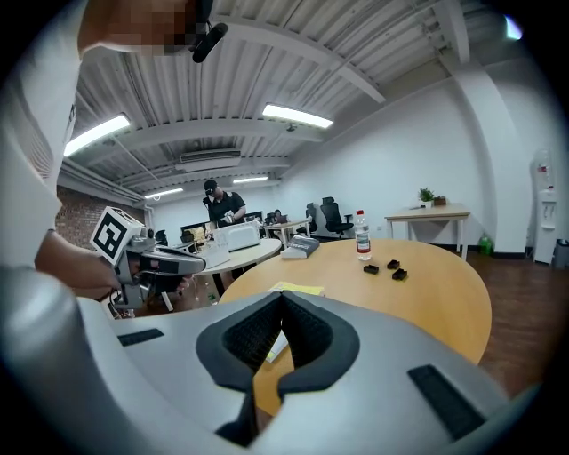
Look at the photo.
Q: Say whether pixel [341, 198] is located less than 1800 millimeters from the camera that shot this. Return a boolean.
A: False
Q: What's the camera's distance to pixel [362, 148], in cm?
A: 229.0 centimeters.
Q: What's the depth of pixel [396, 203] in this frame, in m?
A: 2.004 meters.
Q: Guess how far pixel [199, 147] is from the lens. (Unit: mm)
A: 2616 millimeters.
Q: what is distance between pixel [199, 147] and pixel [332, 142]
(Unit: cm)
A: 318.0 centimeters.
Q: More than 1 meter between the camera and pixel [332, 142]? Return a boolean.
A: True
